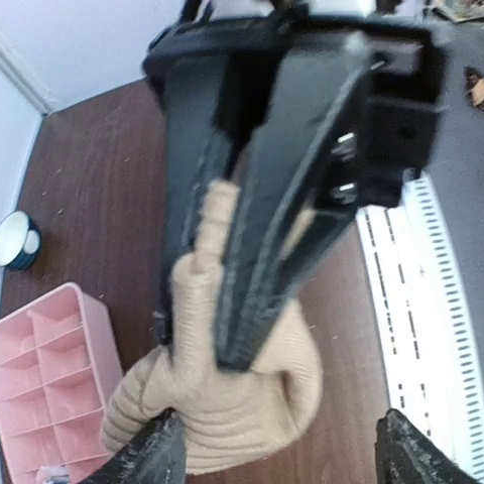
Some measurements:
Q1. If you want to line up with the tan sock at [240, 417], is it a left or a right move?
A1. left

